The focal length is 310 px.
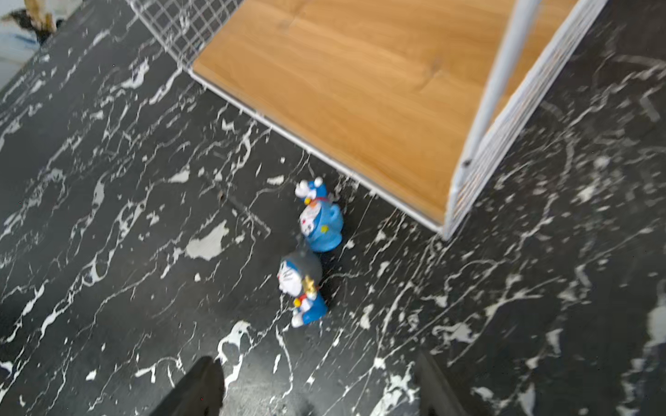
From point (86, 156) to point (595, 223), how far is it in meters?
0.455

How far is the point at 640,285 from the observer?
0.571 feet

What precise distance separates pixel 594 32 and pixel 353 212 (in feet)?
0.685

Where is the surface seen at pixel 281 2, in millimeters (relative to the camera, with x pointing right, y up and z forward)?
(-53, 195, 304)

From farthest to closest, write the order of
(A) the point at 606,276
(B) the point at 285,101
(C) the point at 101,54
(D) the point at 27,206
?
1. (C) the point at 101,54
2. (D) the point at 27,206
3. (B) the point at 285,101
4. (A) the point at 606,276

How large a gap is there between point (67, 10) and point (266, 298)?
0.616m

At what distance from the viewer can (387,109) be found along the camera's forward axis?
23.4 cm

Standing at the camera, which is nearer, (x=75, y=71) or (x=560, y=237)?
(x=560, y=237)

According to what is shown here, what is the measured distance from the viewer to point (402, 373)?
0.620ft

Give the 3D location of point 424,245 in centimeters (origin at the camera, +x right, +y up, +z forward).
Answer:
(6.0, -2.3, 20.8)

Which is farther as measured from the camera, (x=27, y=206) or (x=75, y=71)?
(x=75, y=71)

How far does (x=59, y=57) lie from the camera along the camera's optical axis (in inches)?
16.18

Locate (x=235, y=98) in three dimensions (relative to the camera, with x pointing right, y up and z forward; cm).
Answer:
(-9.3, 9.7, 28.5)

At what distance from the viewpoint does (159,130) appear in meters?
0.310

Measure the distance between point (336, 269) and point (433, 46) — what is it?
0.177 m

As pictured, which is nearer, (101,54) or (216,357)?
(216,357)

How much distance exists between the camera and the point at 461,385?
3.26 inches

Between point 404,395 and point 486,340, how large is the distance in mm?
55

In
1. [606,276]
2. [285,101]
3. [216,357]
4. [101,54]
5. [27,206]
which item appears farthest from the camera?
[101,54]

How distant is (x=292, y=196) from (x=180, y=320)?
0.407 feet

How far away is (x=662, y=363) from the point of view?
16.3cm

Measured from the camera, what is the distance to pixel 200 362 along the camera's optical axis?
85 millimetres

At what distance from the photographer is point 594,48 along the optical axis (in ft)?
0.719
